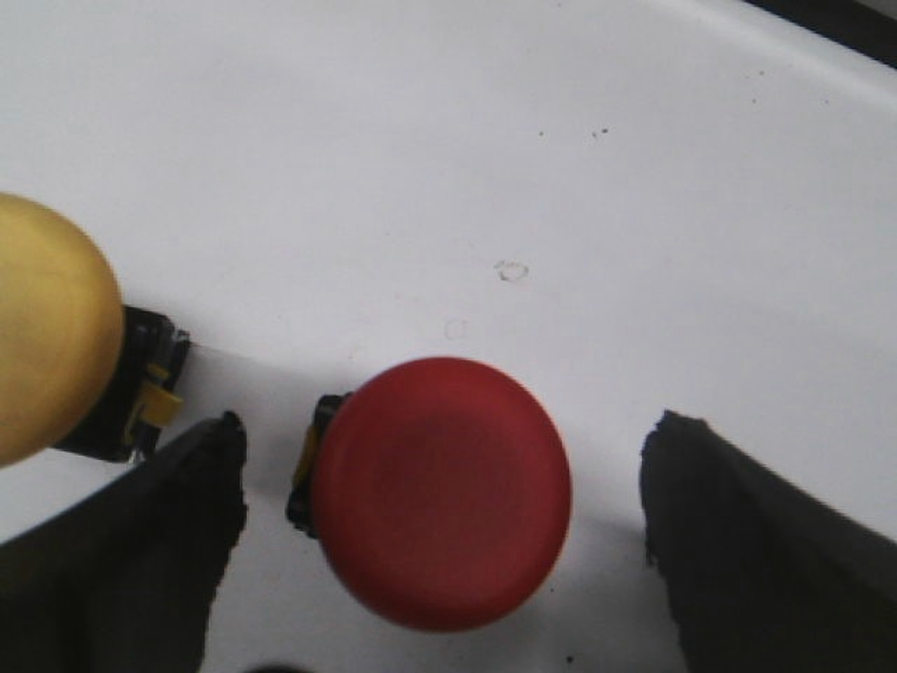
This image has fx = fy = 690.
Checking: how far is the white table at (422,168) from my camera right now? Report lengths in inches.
Approx. 7.6 in.
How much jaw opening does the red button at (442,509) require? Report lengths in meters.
Approx. 0.038 m.
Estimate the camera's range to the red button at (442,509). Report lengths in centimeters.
Approx. 9.8 cm.
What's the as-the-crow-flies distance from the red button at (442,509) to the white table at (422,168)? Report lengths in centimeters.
Approx. 11.6 cm.
